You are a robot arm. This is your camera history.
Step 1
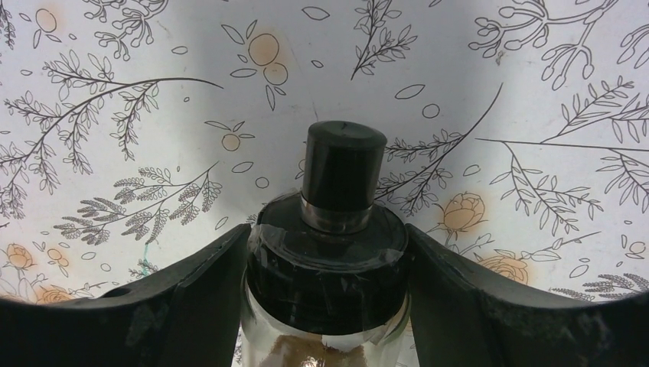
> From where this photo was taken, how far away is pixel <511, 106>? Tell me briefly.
Close to 12.4 centimeters.
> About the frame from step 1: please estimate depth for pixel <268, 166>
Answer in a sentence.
It's roughly 14.9 centimeters from the lens.
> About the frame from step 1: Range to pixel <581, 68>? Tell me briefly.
Roughly 11.5 centimeters from the viewpoint.
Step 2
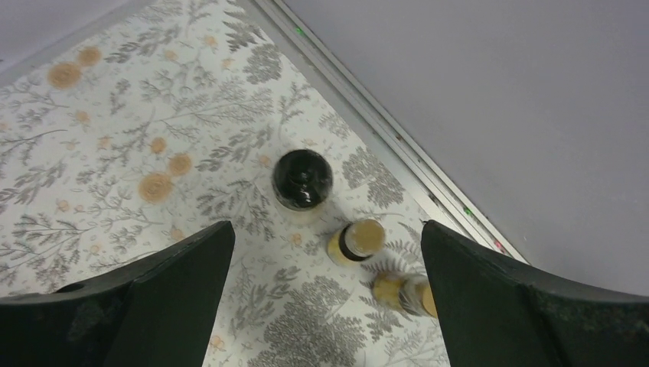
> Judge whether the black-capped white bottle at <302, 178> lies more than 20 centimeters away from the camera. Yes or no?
Yes
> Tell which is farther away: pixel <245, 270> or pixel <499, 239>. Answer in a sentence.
It's pixel <499, 239>.
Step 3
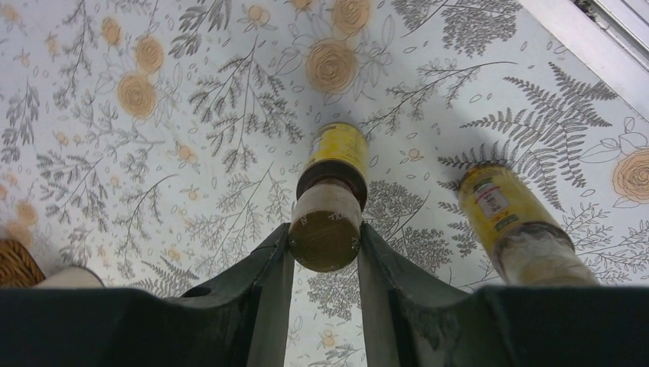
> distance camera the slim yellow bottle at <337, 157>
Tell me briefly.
About 17.3 centimeters from the camera.
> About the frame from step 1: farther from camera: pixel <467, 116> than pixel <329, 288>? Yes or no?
Yes
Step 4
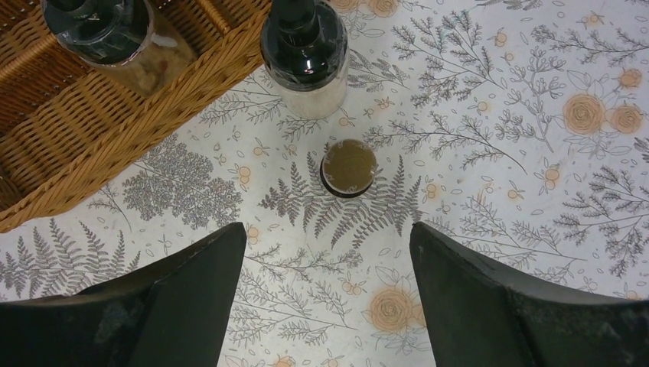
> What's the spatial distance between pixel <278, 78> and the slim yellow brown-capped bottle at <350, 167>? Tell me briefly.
Around 9.5 centimeters.
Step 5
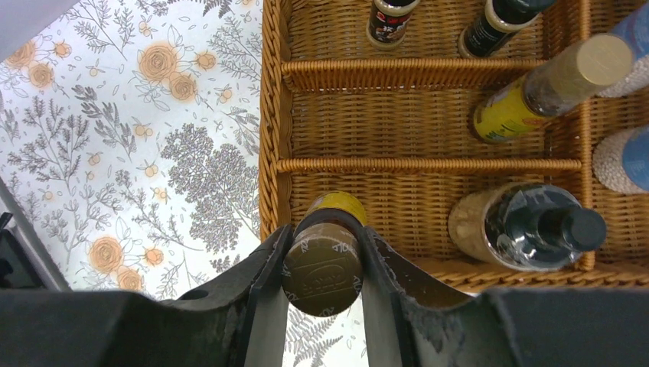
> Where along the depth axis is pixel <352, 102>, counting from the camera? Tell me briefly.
Approximately 33.8 centimeters.
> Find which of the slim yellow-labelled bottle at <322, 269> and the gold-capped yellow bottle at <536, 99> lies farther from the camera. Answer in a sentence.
My answer is the gold-capped yellow bottle.
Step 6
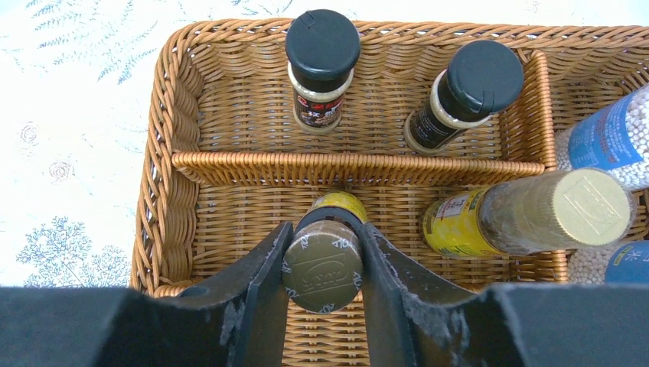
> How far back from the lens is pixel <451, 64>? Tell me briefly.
About 17.9 centimeters.
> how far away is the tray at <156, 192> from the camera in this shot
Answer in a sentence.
I'd say 21.5 centimeters.
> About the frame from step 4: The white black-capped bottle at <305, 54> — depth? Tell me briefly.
Close to 20.6 centimeters.
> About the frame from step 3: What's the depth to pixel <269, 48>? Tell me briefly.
About 25.9 centimeters.
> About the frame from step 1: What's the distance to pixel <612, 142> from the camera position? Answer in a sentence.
It's about 12.3 centimeters away.
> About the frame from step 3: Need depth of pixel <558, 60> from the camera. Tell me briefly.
22.0 centimeters, roughly.
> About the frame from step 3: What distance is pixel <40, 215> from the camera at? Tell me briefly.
Maybe 37.6 centimeters.
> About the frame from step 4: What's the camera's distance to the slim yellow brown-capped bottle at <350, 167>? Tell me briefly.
About 16.9 centimeters from the camera.
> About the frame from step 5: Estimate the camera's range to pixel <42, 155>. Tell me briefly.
Estimated at 37.3 centimeters.
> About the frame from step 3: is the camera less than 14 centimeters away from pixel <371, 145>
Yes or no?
No
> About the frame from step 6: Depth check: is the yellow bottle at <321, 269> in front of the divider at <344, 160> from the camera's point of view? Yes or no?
Yes
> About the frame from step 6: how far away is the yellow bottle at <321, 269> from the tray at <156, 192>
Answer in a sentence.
I'd say 15.4 centimeters.
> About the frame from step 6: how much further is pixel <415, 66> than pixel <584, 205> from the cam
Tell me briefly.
Around 15.2 centimeters, I think.
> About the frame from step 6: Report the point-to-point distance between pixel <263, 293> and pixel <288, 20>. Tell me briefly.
Roughly 21.8 centimeters in a straight line.
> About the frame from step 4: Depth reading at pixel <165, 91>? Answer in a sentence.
The depth is 26.6 centimeters.
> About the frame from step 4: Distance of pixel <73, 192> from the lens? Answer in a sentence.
Its depth is about 29.7 centimeters.
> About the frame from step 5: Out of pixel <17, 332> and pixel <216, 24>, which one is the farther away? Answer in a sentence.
Pixel <216, 24> is deeper.
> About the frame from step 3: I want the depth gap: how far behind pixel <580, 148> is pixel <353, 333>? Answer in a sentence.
That's about 9.9 centimeters.
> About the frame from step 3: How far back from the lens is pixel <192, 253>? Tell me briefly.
About 34.4 centimeters from the camera.
